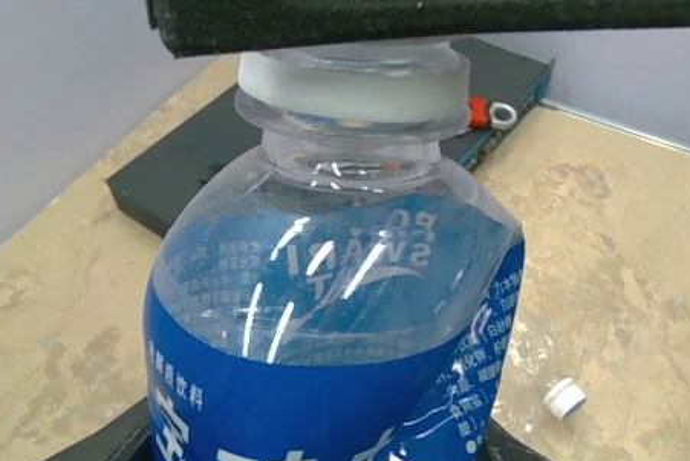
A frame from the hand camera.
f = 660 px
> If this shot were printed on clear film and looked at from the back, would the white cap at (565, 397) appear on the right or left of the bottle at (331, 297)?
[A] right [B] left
B
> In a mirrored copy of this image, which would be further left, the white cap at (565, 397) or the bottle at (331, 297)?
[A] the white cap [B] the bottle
A
